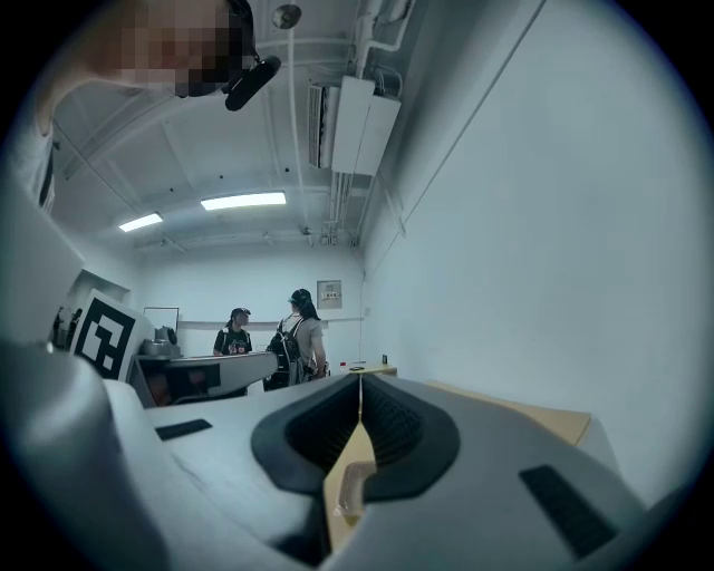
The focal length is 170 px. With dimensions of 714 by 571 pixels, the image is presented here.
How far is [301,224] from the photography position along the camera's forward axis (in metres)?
3.129

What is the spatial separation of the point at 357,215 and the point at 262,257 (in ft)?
6.923

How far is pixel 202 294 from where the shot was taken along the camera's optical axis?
2738 millimetres

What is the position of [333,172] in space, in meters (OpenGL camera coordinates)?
(-0.347, 1.567, -1.985)

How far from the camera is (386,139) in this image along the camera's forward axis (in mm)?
1350

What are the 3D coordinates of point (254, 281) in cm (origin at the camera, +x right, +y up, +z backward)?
(-207.3, 13.4, -303.7)

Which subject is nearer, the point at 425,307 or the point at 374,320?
the point at 425,307

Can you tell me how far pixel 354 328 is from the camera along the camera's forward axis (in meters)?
3.151

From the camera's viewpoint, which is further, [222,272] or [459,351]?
[222,272]

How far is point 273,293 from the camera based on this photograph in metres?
3.057

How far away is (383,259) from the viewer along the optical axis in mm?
2301

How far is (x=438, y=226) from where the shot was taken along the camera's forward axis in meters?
1.081

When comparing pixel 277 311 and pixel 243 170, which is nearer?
pixel 243 170

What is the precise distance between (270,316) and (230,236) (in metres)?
1.805

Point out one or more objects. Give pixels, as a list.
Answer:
- tan tray [347,491]

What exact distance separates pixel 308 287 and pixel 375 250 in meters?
1.499

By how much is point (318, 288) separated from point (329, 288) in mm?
220

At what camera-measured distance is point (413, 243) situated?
4.780 feet
